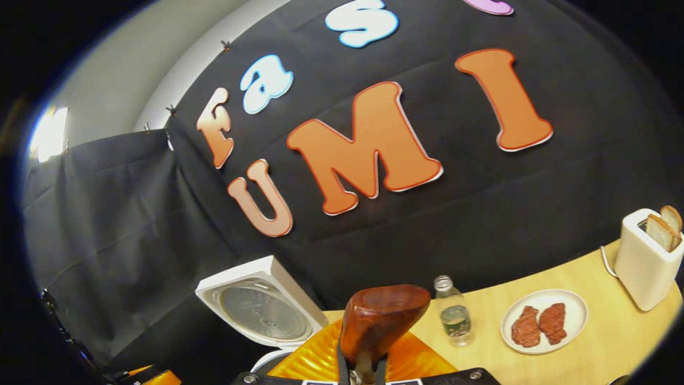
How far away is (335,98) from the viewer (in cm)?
57.0

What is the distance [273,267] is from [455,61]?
624 millimetres

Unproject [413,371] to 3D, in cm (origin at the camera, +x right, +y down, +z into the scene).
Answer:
(2.9, 8.6, 6.6)

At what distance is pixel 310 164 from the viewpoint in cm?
66.0

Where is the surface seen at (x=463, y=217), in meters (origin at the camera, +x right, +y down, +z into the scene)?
(0.307, 0.065, 0.520)

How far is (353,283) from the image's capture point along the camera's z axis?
2.365 ft

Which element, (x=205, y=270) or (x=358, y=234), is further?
(x=205, y=270)

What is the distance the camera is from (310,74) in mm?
578

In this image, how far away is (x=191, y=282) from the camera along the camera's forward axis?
2.532 ft

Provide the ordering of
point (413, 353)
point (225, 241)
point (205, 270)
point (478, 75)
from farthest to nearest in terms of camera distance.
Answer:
point (225, 241)
point (205, 270)
point (478, 75)
point (413, 353)

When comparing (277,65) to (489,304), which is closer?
(489,304)

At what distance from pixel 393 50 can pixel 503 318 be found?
2.534 ft

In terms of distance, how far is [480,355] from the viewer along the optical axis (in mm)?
290

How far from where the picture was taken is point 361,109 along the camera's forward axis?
21.67 inches

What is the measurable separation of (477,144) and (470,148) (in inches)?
0.87

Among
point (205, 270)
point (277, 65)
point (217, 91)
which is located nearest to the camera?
point (277, 65)

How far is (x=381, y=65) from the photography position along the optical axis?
49.6 centimetres

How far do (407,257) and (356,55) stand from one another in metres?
0.661

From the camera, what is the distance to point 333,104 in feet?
1.895

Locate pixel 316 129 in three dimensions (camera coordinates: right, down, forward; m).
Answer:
(-0.072, -0.199, 0.616)

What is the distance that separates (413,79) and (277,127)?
16.71 inches

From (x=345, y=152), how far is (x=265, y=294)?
1.429ft

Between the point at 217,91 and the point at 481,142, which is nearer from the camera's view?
the point at 481,142
